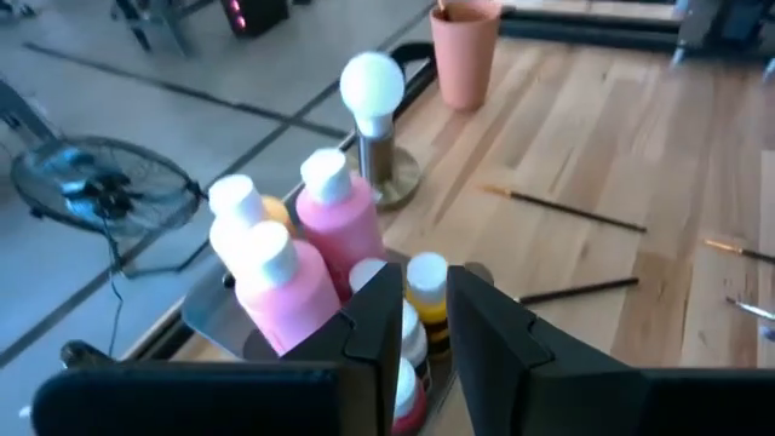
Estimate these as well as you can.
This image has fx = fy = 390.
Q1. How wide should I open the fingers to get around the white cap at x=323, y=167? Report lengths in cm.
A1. 2.7

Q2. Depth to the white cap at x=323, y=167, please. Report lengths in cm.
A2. 22.8

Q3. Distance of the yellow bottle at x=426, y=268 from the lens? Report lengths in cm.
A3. 24.6

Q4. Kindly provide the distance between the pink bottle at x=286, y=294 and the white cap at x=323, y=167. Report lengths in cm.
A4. 7.5

